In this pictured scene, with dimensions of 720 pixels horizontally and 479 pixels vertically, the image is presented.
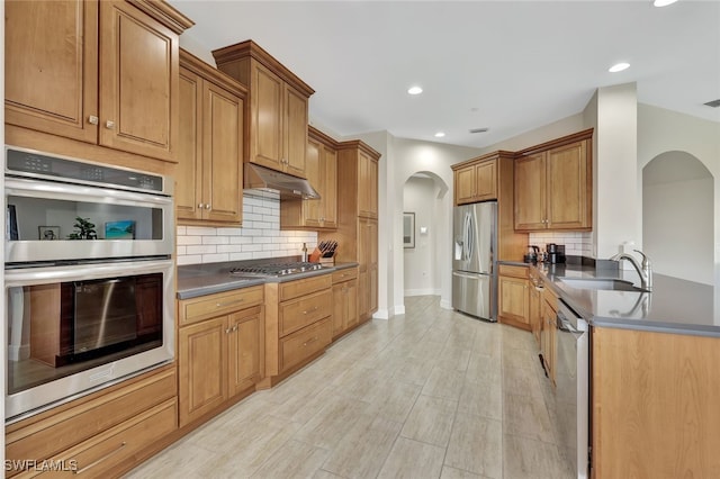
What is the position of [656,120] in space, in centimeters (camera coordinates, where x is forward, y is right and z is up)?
(393, 375, 150)

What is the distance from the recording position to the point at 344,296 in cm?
387

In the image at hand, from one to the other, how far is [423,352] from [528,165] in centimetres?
308

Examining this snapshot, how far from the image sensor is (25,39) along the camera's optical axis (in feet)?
4.06

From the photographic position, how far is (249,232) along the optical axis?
10.5 ft

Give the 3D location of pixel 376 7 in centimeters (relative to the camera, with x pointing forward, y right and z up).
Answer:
(222, 12, 166)

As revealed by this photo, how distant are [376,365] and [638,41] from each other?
146 inches

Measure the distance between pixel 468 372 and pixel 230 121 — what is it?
10.0 feet

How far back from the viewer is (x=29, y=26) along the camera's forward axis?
125 centimetres

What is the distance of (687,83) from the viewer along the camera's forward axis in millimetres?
3312

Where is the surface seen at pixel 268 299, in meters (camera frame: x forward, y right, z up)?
(2.57, -0.76, -0.50)

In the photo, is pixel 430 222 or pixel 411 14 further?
pixel 430 222

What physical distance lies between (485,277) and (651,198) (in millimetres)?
2948

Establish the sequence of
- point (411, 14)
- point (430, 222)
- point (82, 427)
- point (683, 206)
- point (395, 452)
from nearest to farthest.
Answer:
1. point (82, 427)
2. point (395, 452)
3. point (411, 14)
4. point (683, 206)
5. point (430, 222)

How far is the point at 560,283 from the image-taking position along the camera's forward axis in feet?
7.75

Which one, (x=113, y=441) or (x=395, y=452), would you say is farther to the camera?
(x=395, y=452)

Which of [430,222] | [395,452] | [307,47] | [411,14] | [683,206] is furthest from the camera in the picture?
[430,222]

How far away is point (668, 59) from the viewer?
2910 millimetres

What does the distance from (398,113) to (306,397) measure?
355 cm

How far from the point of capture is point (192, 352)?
1940 millimetres

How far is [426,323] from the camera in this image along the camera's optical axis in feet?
15.3

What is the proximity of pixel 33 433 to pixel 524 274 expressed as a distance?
4757 mm

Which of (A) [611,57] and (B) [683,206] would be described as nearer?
(A) [611,57]
